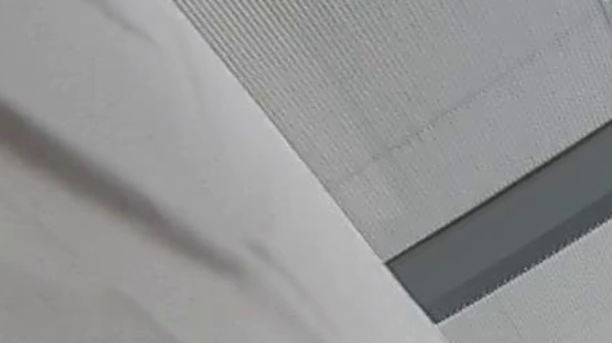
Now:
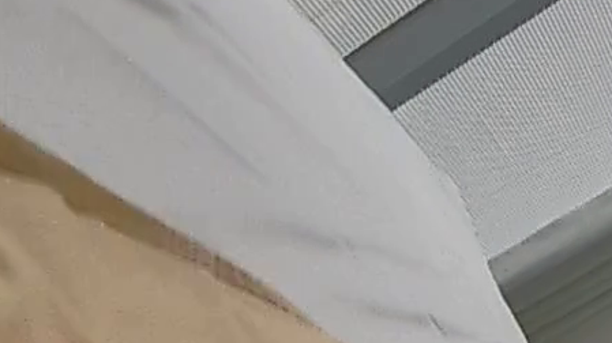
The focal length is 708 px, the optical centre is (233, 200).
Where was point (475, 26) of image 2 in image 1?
[525, 239]
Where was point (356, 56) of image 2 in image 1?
[396, 263]
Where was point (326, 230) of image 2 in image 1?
out of view
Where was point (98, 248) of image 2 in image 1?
out of view
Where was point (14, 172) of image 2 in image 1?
out of view
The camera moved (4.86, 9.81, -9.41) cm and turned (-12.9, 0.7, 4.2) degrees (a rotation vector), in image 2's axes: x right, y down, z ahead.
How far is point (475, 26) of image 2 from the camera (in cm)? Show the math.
In image 1: (525, 239)
Lens distortion: too large to triangulate
Depth by eye ≈ 140.8 cm
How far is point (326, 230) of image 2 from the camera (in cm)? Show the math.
In image 1: out of view, so can't triangulate
Depth by eye ≈ 65.8 cm
